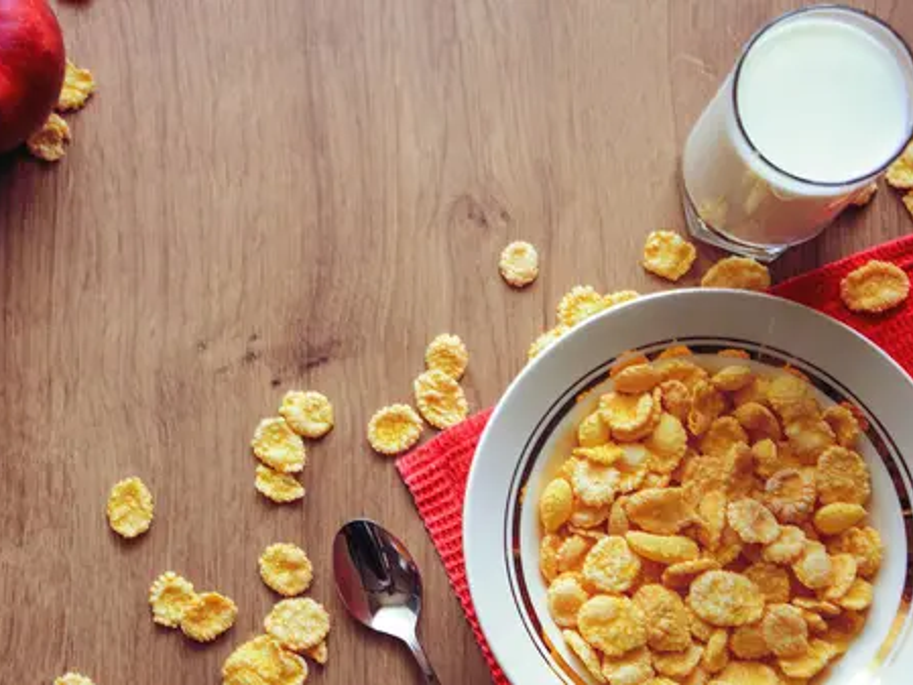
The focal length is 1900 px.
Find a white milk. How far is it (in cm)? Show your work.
Location: (800, 127)
Endpoints: (710, 226), (887, 29)
Size in the image = √((887 - 710)² + (226 - 29)²) = 265 px
Actual size ≈ 9.3 cm
Depth = focal length · actual size / size in the image = 1900 · 9.3 / 265 = 66.7 cm
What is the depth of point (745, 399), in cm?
69.6
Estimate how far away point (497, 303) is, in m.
0.720
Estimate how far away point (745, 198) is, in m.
0.682
